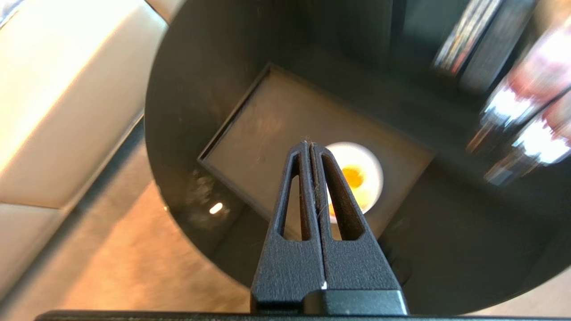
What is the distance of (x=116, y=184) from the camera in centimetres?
119.2

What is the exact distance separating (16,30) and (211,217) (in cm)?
98.7

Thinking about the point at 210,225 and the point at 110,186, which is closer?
the point at 210,225

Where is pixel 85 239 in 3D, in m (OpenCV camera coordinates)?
(-0.827, 0.319, 1.165)

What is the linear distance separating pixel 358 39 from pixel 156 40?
29.59 inches

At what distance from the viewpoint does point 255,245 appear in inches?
19.90

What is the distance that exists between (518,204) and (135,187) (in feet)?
3.98

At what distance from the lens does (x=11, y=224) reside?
36.45 inches

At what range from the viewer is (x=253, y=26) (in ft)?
2.08

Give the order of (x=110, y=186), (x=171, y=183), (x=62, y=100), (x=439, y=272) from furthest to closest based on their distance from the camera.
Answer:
(x=110, y=186)
(x=62, y=100)
(x=171, y=183)
(x=439, y=272)

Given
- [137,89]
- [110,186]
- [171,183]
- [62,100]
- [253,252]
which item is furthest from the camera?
[110,186]

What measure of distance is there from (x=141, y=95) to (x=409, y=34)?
3.000ft

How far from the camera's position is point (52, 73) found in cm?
84.2

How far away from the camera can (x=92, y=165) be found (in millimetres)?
1022

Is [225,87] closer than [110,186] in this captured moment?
Yes

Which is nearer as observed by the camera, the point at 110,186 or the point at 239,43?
the point at 239,43

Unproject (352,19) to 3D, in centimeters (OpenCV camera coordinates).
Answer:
(12.9, -28.3, 56.6)

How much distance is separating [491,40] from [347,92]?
0.24 m

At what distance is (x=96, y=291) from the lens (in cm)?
108.9

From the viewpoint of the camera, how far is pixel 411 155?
1.509ft

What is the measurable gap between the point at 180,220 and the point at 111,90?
25.02 inches

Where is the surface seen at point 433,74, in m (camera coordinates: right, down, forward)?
(0.252, -0.151, 0.490)

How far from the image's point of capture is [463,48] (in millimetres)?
474
